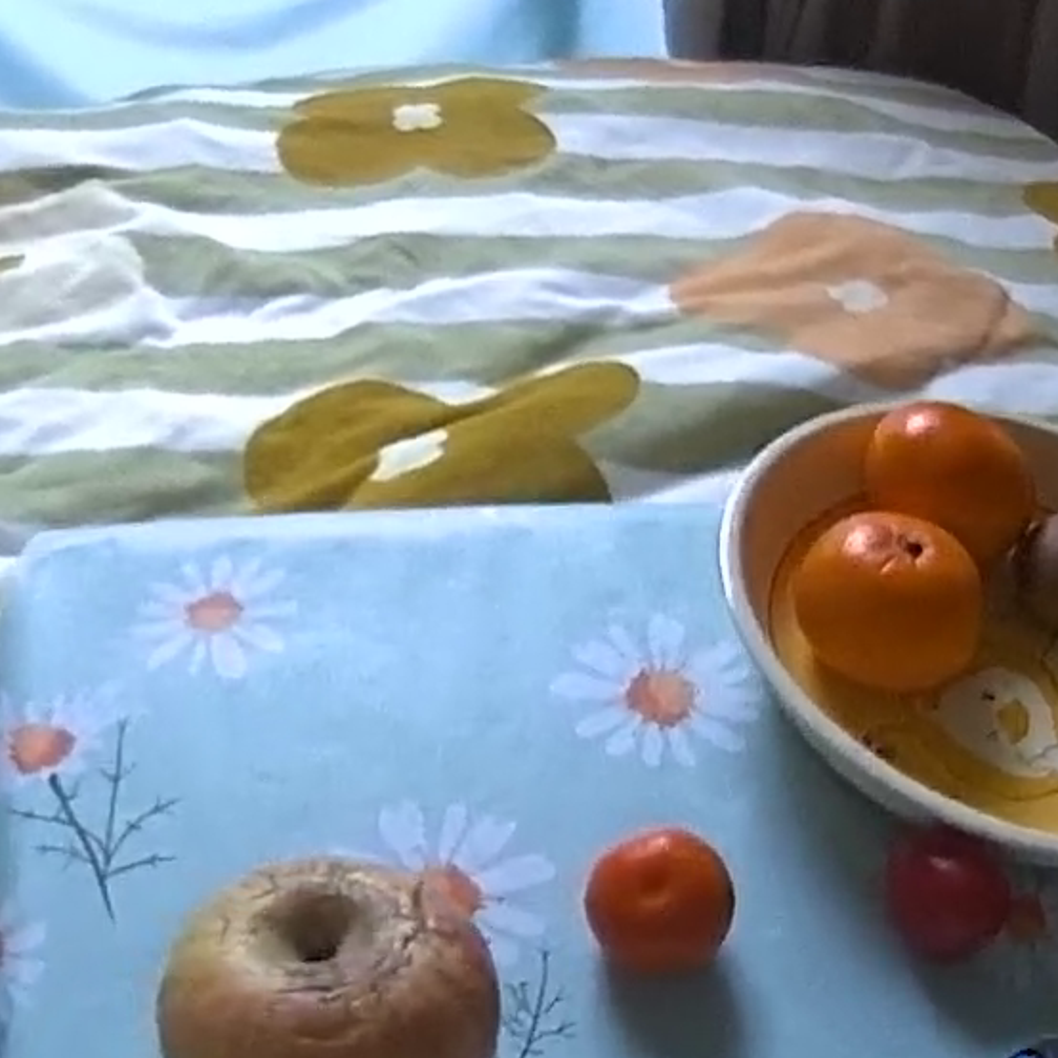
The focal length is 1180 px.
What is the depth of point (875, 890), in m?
0.309
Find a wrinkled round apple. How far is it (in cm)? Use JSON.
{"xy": [329, 1018], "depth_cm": 21.7}
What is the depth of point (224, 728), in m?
0.344
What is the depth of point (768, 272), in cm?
88.6
